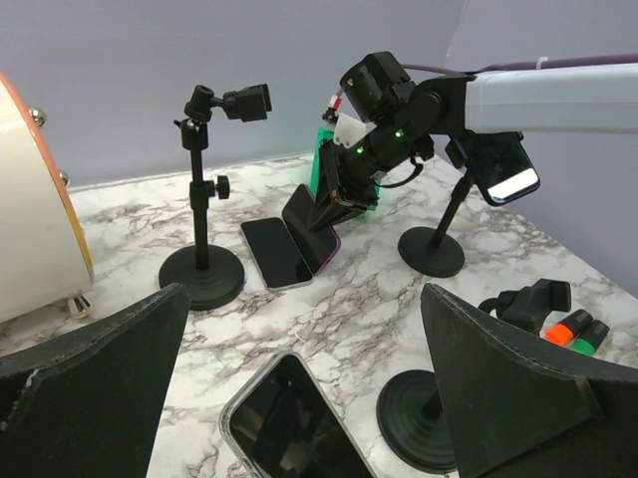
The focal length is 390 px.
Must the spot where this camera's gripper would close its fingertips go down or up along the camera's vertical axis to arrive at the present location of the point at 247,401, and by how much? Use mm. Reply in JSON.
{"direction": "down", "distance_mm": 82}

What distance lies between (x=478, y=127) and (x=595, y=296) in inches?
17.56

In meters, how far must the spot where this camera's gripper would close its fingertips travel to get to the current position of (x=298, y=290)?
0.404

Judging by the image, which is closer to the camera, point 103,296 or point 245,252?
point 103,296

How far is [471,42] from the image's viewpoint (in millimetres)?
843

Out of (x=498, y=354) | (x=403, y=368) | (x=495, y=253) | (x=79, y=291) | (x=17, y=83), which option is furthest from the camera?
(x=495, y=253)

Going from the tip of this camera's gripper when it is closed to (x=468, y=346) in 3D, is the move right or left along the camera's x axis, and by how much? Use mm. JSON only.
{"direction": "right", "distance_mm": 45}

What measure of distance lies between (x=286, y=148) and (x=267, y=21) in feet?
0.826

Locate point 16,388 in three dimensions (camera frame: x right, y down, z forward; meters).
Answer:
(-0.052, 0.025, 0.066)

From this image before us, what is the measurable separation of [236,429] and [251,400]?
0.019 m

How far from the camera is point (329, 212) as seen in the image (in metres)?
0.543

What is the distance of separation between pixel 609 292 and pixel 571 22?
47.6 cm

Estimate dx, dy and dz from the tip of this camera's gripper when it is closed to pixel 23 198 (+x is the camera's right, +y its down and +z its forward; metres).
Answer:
(-0.237, -0.056, 0.166)

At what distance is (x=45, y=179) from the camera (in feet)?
1.057

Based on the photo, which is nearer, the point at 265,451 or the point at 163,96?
the point at 265,451

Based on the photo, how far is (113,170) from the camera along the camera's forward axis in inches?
25.94

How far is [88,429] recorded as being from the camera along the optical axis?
8.6cm

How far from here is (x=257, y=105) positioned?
35.7 cm

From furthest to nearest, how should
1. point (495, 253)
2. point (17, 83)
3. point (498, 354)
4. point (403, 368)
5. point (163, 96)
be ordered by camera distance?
point (495, 253), point (163, 96), point (17, 83), point (403, 368), point (498, 354)

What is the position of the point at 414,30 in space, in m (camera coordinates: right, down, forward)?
(0.189, -0.440, 0.798)

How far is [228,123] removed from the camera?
716 mm

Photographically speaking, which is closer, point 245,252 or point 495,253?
point 245,252

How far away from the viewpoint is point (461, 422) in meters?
0.108

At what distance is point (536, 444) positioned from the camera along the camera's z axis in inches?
2.76

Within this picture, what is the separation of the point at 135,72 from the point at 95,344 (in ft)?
1.995

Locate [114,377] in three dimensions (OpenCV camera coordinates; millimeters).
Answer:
(-52, 33, 96)

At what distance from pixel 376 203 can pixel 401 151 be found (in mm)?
101
